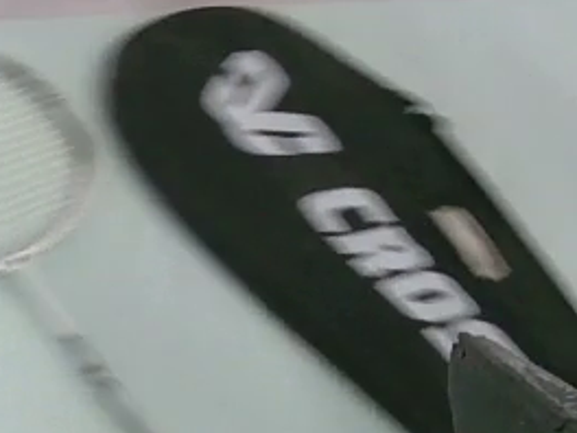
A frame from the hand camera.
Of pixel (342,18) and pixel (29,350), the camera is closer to pixel (29,350).
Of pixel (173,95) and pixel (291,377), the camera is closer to pixel (291,377).
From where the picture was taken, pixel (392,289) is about 59.2 centimeters away.
